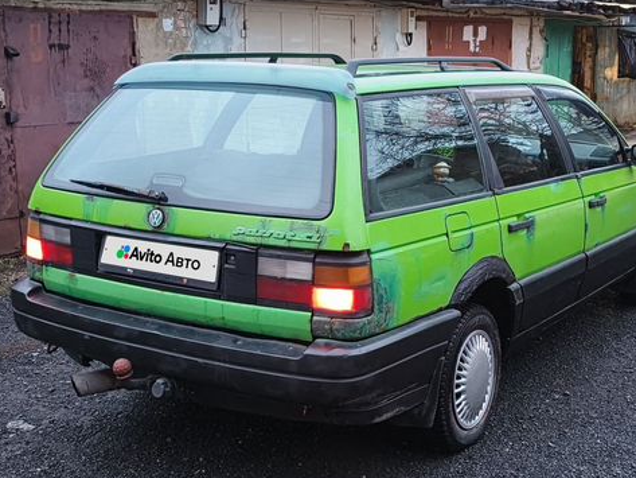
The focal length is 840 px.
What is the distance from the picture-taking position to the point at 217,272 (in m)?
3.18

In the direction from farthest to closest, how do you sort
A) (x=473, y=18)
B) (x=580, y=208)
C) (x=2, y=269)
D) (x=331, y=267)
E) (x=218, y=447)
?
1. (x=473, y=18)
2. (x=2, y=269)
3. (x=580, y=208)
4. (x=218, y=447)
5. (x=331, y=267)

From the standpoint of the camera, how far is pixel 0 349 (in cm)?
523

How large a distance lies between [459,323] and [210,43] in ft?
22.8

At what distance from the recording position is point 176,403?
168 inches

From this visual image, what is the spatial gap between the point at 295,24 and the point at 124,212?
807 centimetres

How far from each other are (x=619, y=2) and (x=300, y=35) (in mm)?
11728

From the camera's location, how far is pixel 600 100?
1980cm

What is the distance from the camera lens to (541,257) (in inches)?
163

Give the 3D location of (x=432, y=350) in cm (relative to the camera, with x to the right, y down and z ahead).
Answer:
(46, 44, 333)

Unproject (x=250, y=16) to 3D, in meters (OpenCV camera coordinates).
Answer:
(-0.82, -2.70, 10.22)

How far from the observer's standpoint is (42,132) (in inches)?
307

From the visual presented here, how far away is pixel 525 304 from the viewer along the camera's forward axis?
400cm

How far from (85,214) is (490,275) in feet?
5.74

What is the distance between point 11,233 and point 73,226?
444 cm

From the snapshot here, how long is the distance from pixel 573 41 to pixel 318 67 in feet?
57.3

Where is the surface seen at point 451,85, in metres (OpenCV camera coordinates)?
(0.62, -0.71, 3.89)

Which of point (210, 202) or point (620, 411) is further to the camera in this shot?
point (620, 411)

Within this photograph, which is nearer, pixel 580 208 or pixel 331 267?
pixel 331 267

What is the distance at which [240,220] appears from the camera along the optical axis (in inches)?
123

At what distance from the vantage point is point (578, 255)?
178 inches

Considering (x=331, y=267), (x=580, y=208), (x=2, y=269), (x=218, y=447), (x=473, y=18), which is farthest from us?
(x=473, y=18)

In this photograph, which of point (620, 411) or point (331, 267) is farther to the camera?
point (620, 411)
